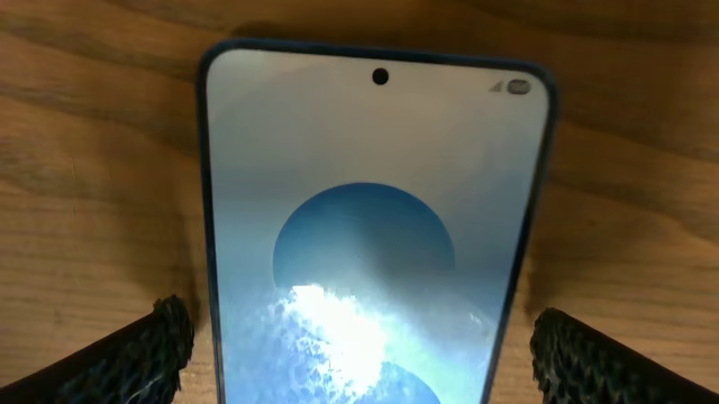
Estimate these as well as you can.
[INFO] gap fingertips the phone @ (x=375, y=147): 1.9 inches
